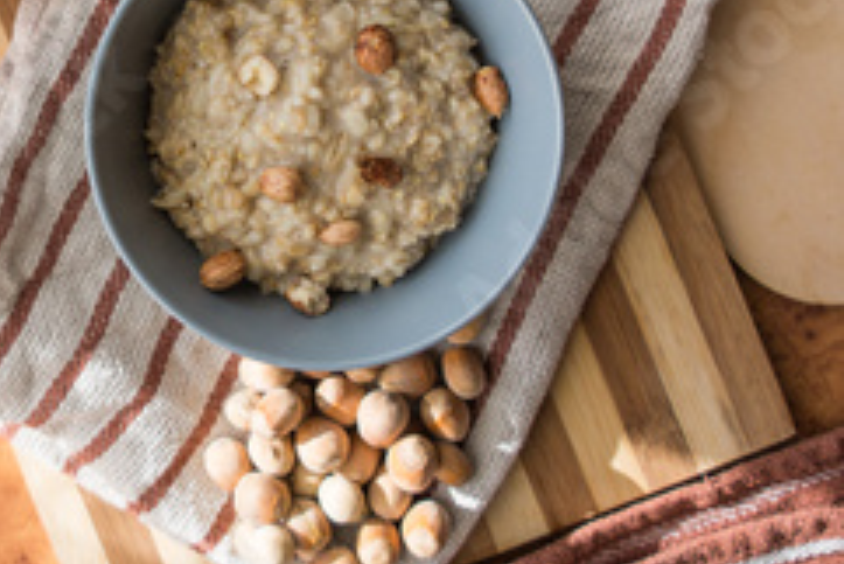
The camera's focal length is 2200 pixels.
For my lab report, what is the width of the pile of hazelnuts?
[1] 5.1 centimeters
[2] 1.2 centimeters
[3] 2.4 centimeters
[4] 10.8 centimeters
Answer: 4
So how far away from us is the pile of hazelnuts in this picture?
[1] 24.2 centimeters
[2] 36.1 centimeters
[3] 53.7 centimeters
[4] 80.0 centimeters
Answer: 4
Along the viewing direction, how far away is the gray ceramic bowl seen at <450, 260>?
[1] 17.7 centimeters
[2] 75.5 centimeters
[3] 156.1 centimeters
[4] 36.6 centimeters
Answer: 2
